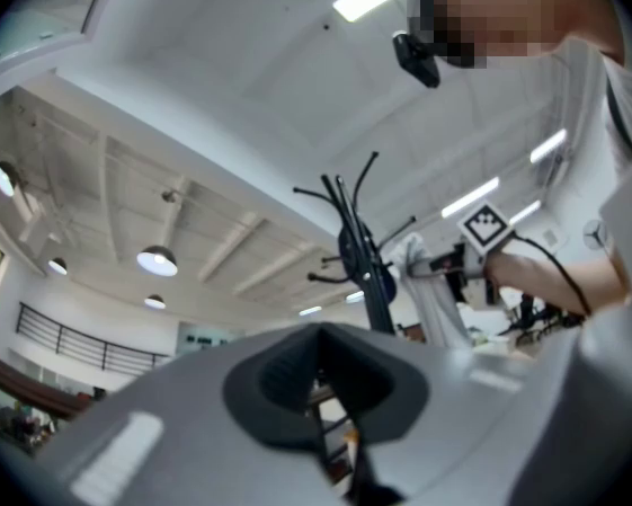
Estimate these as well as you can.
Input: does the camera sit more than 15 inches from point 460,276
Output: No.
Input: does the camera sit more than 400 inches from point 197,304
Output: No.
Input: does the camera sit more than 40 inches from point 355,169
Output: Yes.
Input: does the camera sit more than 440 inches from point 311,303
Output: No.
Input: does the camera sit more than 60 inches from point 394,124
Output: Yes.
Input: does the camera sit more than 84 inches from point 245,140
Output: No.
